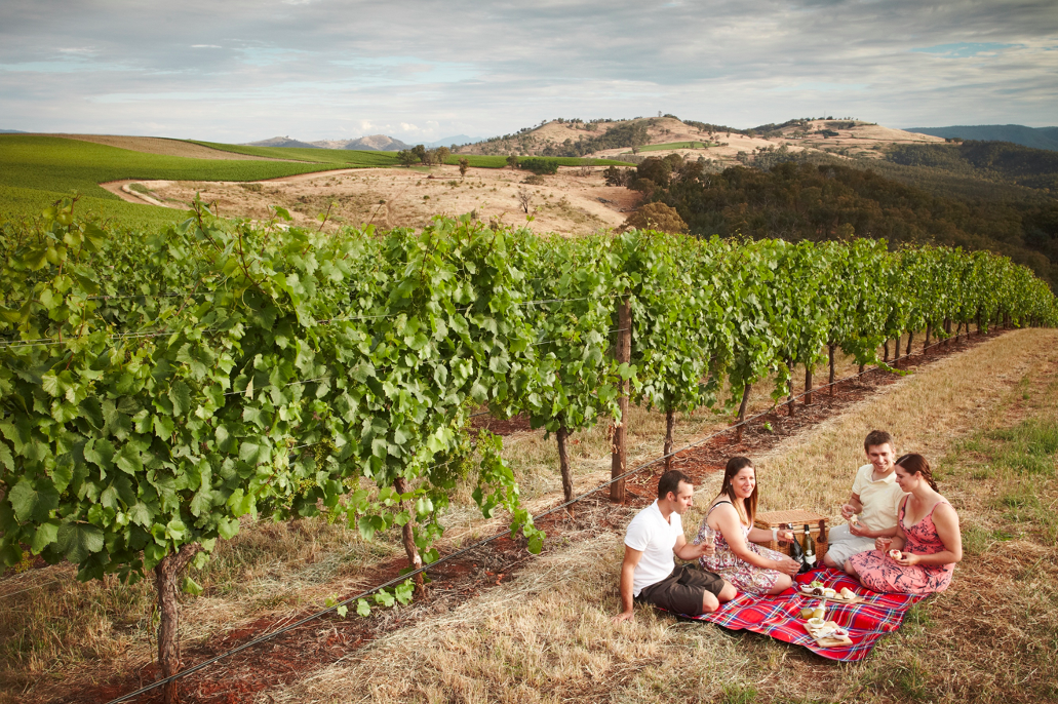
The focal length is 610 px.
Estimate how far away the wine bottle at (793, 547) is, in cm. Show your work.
Edges: (791, 523), (799, 562)
True size ~ 28.1 cm
Size in pixels = sqrt((799 - 791)**2 + (562 - 523)**2) = 40 px
Distance = focal length * true size / size in pixels = 610 * 28.1 / 40 = 428.5 cm
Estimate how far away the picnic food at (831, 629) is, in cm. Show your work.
Edges: (812, 635), (847, 631)
True size ~ 19.9 cm
Size in pixels = sqrt((847 - 812)**2 + (635 - 631)**2) = 35 px
Distance = focal length * true size / size in pixels = 610 * 19.9 / 35 = 346.8 cm
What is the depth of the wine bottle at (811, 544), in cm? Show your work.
Edges: (808, 525), (811, 568)
True size ~ 30.1 cm
Size in pixels = sqrt((811 - 808)**2 + (568 - 525)**2) = 43 px
Distance = focal length * true size / size in pixels = 610 * 30.1 / 43 = 427.0 cm
